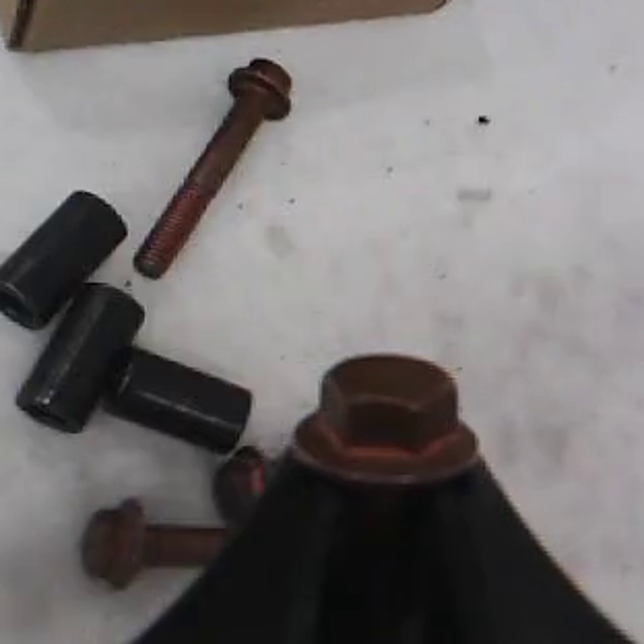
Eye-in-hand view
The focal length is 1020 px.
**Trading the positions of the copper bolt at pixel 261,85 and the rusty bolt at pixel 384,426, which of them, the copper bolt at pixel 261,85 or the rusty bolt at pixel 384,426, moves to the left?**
the rusty bolt

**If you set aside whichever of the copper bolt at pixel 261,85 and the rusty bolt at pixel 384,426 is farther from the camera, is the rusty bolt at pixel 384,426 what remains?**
yes

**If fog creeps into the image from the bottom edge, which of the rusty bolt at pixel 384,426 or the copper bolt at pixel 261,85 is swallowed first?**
the rusty bolt

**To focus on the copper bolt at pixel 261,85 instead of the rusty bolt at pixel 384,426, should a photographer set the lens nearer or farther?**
farther

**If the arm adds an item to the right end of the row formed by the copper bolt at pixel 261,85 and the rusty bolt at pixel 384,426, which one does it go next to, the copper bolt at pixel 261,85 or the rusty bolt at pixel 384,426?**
the rusty bolt

